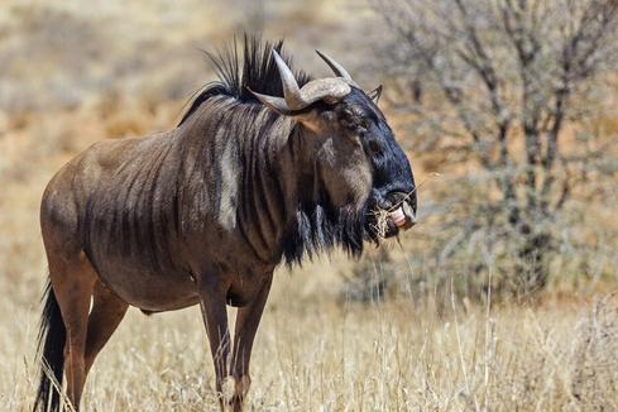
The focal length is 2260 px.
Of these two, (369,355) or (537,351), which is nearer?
(537,351)

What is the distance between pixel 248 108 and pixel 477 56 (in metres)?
13.7

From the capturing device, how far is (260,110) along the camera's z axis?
11196 millimetres

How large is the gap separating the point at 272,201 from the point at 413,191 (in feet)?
3.36

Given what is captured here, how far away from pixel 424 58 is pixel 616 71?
7.12ft

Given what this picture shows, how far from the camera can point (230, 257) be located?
1069cm

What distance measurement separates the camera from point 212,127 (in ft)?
37.3

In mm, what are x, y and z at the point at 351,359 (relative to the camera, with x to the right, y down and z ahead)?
(244, 872, 12853)

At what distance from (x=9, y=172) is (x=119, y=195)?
3430 centimetres

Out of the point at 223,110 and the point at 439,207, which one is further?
the point at 439,207

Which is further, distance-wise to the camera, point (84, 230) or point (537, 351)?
point (84, 230)

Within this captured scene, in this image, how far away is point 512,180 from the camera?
78.8 feet

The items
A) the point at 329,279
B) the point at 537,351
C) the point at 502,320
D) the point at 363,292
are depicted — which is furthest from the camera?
the point at 329,279

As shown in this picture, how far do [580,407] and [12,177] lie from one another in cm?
3746

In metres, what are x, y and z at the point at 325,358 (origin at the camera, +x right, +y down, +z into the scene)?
(0.10, 0.91, 13.58)

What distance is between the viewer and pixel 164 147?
1198cm

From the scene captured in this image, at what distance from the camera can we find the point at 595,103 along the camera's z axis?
2437 cm

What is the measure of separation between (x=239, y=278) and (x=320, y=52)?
45.4 inches

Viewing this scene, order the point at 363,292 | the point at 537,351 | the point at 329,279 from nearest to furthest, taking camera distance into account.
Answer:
the point at 537,351, the point at 363,292, the point at 329,279

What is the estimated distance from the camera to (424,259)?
78.5 feet

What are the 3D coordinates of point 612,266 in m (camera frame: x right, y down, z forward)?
(3.05, 0.60, 22.80)

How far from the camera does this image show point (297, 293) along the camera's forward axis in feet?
82.5

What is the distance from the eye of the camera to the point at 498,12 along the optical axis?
24.5 meters
